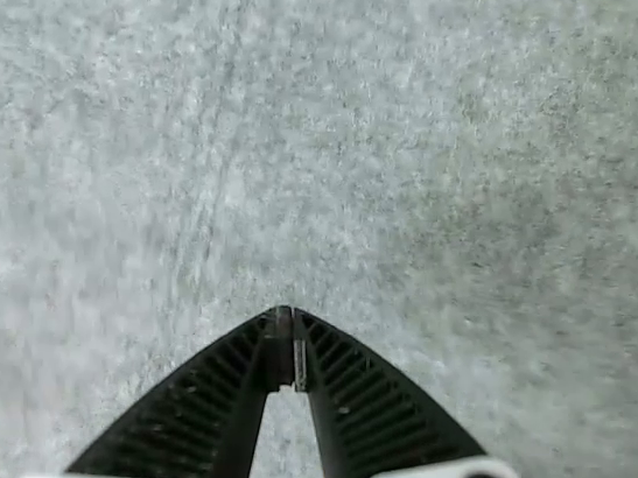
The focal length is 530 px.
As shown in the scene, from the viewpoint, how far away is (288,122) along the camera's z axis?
200mm

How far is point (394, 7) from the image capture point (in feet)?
0.65

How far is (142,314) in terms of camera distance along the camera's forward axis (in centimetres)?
20.5

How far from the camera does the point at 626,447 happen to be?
20.4 centimetres

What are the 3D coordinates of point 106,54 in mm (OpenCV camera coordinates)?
(-80, -70, 199)

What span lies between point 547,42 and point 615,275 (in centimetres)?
9.0

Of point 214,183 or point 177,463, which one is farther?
point 214,183

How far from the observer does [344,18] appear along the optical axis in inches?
7.77

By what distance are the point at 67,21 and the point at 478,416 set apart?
0.709 feet

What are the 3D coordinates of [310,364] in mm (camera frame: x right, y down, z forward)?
(-2, 26, 112)

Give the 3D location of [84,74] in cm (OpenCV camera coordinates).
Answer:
(-8.9, -6.2, 20.0)

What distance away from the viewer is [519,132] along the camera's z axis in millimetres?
199

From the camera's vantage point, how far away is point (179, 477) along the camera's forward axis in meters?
0.08

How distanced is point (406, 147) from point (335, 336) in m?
0.10

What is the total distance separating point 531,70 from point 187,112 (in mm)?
129

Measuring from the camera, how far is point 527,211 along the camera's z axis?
20.1 centimetres

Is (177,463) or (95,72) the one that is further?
(95,72)

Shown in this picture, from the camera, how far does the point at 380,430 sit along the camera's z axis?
0.09 meters

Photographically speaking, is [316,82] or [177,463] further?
[316,82]

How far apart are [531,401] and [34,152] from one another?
212 millimetres

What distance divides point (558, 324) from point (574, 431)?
0.04 m
